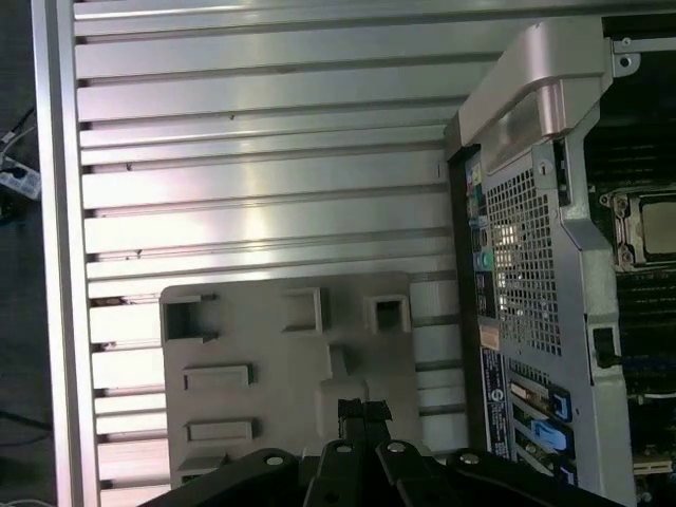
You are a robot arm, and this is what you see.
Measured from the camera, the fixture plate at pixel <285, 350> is 14 inches away.
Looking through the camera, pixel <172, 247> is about 15 inches away.
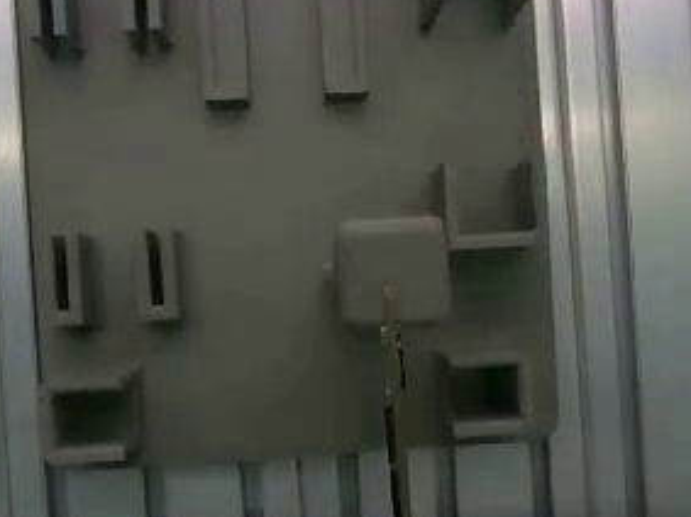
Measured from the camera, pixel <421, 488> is 16 inches away.
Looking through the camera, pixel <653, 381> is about 16 inches away.
